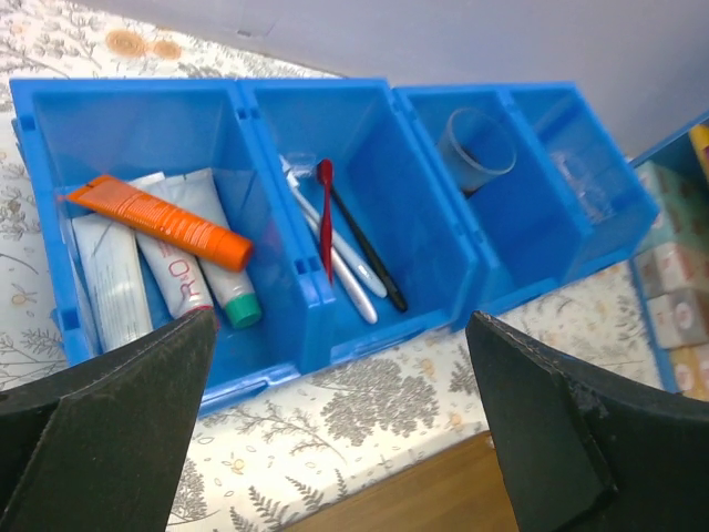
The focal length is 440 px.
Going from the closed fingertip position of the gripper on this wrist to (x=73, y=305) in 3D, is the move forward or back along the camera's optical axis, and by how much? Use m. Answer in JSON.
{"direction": "forward", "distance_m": 0.090}

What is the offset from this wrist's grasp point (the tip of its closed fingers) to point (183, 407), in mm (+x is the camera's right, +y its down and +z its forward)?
(-45, 21, -27)

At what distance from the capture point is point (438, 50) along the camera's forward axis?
57.7cm

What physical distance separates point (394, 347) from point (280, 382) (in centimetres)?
14.8

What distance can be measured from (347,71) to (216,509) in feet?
1.747

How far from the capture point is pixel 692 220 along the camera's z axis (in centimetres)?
62.4

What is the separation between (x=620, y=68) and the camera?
0.632 m

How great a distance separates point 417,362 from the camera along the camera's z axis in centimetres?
43.6

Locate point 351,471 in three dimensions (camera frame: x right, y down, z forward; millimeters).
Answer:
(5, 171, 368)

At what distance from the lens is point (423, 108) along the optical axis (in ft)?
1.474

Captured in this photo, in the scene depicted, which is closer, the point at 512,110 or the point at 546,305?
the point at 512,110

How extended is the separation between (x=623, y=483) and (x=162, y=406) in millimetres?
99

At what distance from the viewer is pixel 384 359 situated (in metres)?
0.424

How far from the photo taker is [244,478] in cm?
33.6

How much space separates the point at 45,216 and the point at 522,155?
445 mm

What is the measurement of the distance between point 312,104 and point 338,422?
11.24 inches

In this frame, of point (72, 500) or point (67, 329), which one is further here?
point (67, 329)

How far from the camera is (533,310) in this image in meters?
0.527

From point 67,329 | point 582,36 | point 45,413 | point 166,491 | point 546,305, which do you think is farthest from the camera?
point 582,36

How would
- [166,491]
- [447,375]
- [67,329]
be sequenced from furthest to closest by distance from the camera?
[447,375] > [67,329] > [166,491]

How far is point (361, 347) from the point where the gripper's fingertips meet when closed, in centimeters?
21.5

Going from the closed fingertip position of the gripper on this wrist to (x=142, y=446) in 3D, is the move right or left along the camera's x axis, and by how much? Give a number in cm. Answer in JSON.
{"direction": "left", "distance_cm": 4.5}

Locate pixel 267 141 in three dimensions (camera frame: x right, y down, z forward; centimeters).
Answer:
(-6.1, -10.0, 33.7)

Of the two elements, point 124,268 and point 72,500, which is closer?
point 72,500

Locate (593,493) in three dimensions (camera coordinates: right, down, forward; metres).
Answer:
(0.044, 0.039, 0.076)

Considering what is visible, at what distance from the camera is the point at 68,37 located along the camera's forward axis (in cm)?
43.7

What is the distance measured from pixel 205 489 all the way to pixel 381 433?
0.155 m
